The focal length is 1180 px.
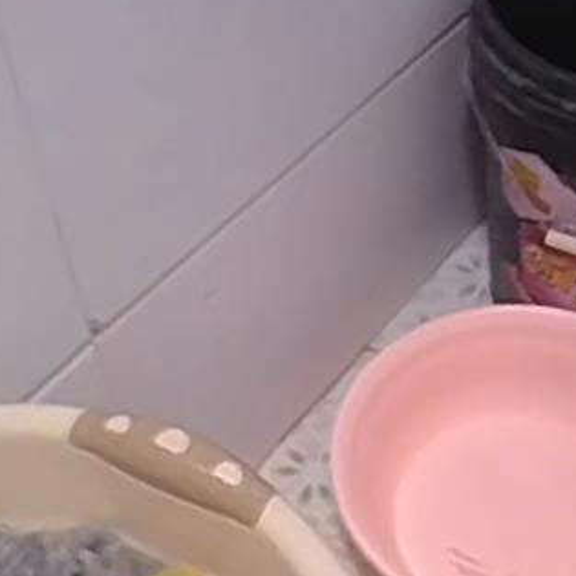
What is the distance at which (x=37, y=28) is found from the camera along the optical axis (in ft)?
2.348

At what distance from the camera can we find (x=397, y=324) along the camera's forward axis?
1261mm

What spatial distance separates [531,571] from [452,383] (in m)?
0.190

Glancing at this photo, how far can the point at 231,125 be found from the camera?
96.4cm

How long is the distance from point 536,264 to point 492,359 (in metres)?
0.101

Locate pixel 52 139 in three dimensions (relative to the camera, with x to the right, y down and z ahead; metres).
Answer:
(-0.148, -0.094, 0.762)

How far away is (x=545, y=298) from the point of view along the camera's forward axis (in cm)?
112.0

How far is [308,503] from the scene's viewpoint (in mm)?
1108

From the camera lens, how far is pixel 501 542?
1115 mm

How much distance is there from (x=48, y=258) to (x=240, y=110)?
0.246m

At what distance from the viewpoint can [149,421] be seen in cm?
92.4

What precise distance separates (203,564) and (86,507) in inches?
2.92

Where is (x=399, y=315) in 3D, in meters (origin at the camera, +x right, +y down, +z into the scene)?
(0.119, 0.029, 1.258)

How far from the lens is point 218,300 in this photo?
97.6 centimetres

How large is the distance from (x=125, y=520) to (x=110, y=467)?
40 millimetres

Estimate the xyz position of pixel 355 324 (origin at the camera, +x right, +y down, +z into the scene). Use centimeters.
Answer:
(6.8, 3.6, 118.4)

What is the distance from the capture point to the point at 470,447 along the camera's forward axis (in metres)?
1.132
